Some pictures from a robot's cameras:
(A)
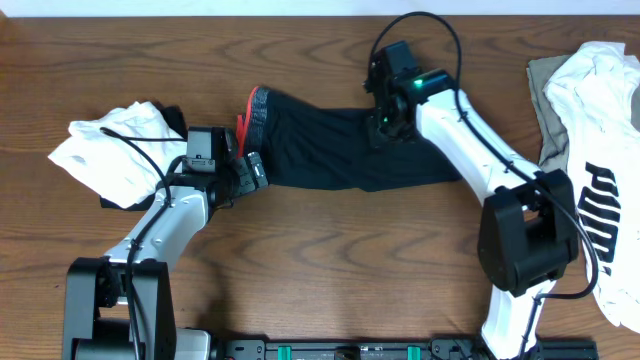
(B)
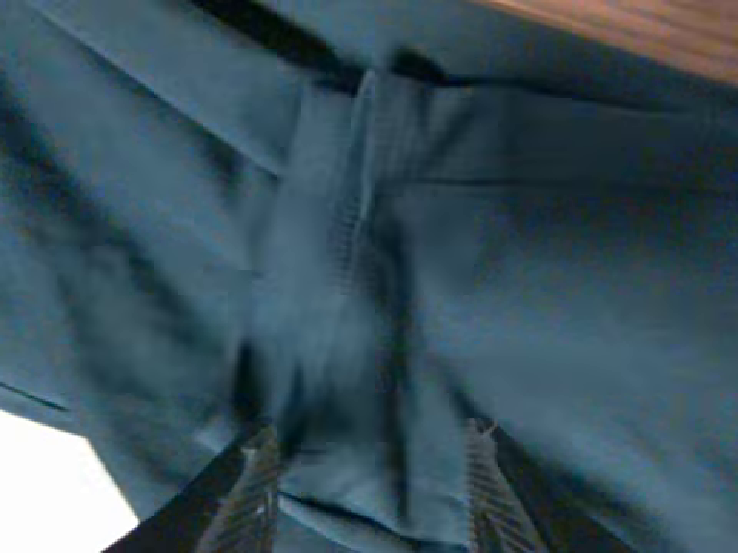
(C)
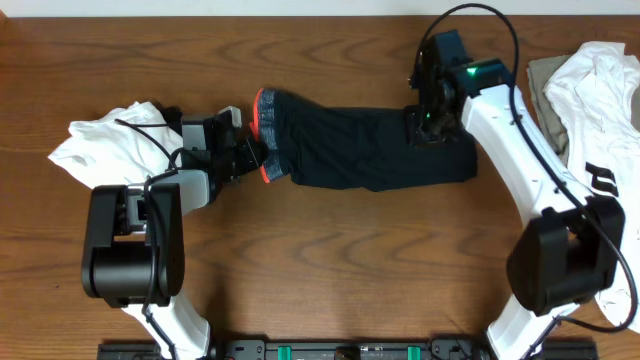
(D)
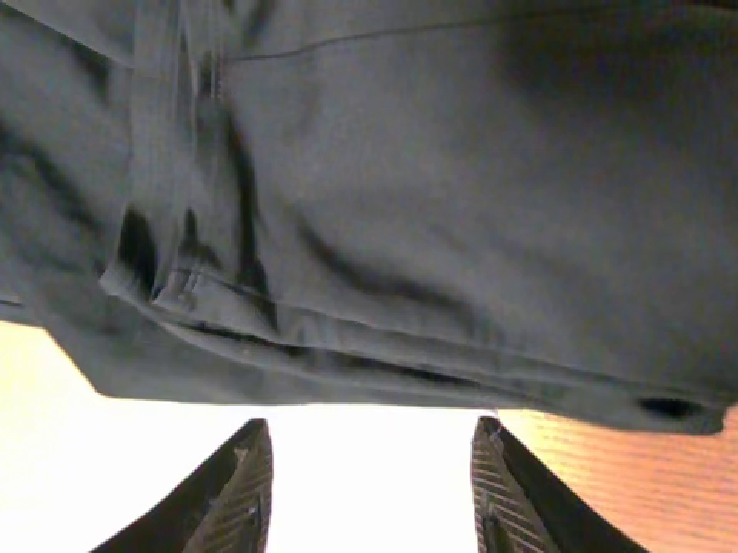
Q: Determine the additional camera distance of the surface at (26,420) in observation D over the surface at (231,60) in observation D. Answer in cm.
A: 6.3cm
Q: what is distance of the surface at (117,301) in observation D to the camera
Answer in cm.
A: 22.6cm
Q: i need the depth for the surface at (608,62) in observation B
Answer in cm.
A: 14.8cm
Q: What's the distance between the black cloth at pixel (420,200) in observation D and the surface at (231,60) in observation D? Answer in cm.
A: 9.2cm
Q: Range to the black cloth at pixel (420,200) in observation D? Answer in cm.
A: 19.8cm
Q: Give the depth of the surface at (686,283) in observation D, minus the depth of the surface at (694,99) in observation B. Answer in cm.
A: 4.7cm
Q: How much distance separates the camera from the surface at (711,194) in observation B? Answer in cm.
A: 14.6cm
